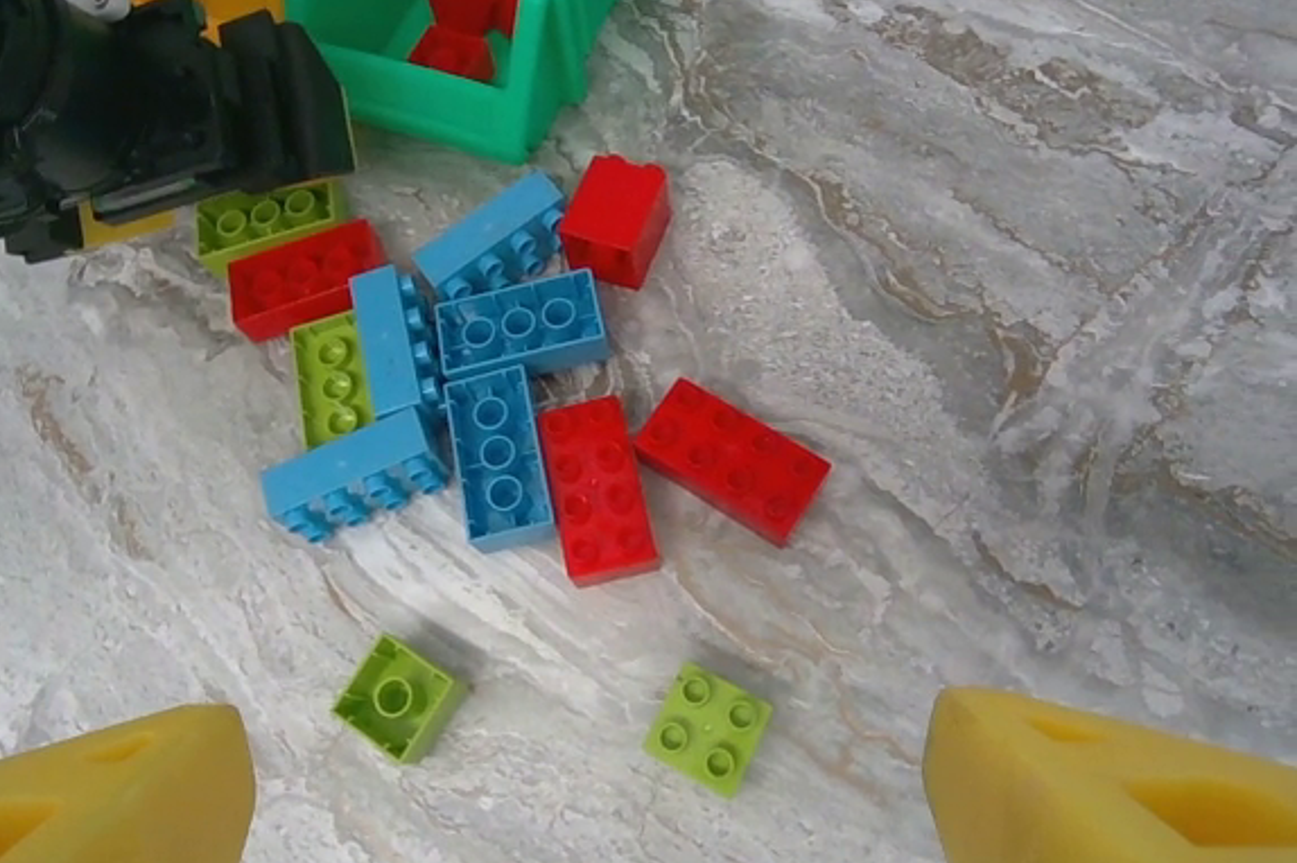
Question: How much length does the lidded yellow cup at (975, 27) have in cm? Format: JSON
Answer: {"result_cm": null}

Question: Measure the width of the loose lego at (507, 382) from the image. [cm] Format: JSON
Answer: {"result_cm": 3.1}

